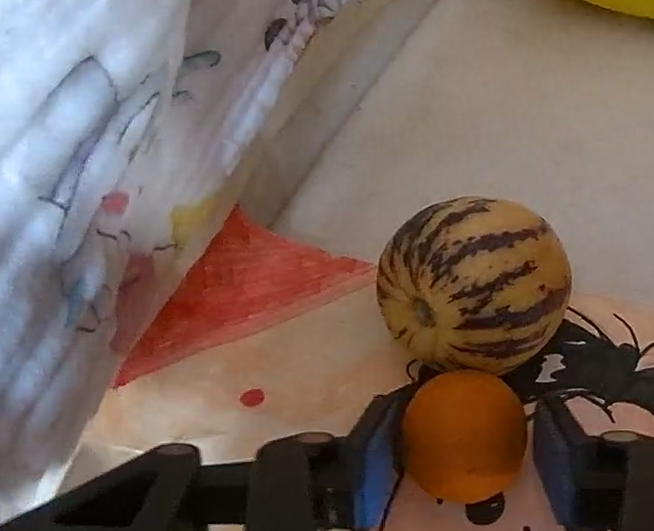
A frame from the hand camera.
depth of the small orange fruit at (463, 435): 138 mm
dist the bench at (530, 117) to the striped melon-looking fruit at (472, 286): 136 mm
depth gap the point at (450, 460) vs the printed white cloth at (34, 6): 55 mm
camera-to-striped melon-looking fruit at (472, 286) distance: 144 mm
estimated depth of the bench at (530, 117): 251 mm
